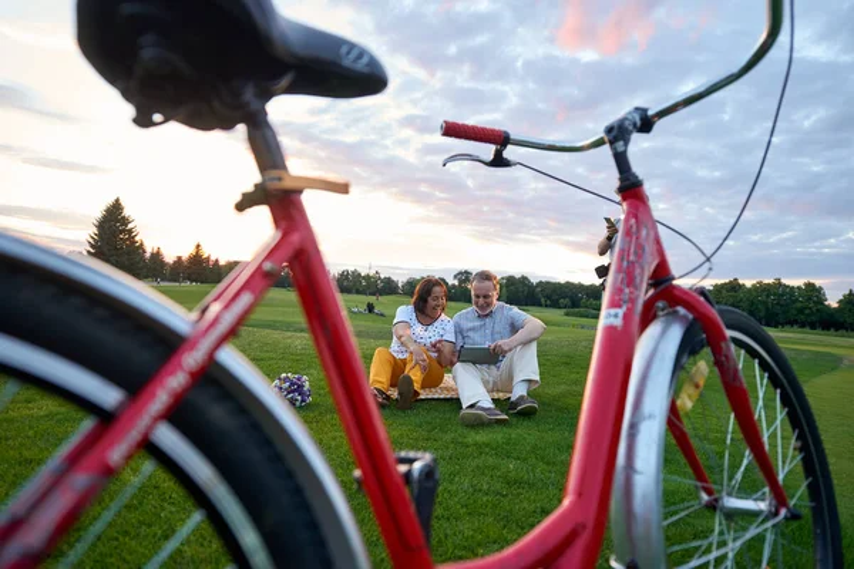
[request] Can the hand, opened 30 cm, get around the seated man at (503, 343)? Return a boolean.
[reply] False
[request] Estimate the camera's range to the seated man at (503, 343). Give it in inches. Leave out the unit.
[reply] 188.9
